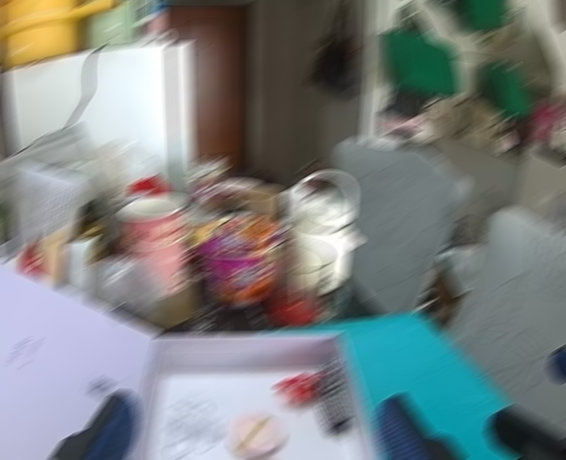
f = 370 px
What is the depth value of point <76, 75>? 807 mm.
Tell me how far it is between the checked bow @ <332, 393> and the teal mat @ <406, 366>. 136 mm.
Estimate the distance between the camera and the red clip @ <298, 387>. 387 mm.
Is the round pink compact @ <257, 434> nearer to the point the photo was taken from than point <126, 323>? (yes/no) Yes.
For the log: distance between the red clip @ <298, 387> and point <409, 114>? 1826 mm.
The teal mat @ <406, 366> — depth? 456 mm.
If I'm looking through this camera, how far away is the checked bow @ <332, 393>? 380 mm.
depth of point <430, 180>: 807 mm.
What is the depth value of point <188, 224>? 794 mm.
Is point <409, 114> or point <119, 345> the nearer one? Point <119, 345>.
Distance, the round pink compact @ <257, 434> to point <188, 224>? 540 mm.
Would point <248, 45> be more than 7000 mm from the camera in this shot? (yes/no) No.
